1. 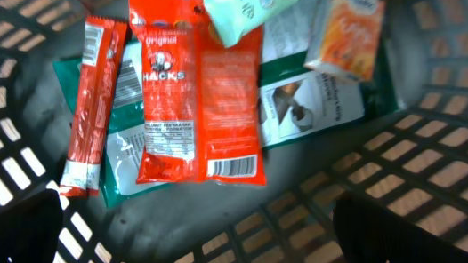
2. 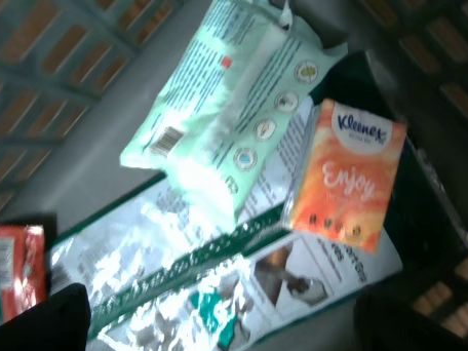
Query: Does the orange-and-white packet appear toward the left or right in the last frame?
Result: right
